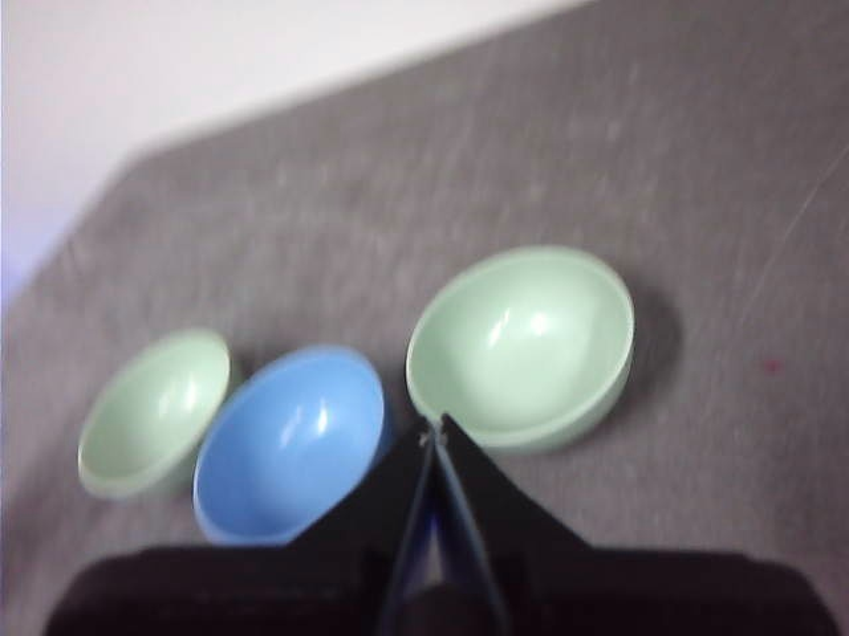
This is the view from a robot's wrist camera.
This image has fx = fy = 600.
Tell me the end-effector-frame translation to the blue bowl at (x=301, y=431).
0.096 m left, 0.163 m down, 0.259 m forward

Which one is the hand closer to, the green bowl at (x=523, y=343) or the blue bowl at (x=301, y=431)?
The green bowl

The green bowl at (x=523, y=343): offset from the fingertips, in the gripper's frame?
0.060 m right, 0.090 m down, 0.251 m forward

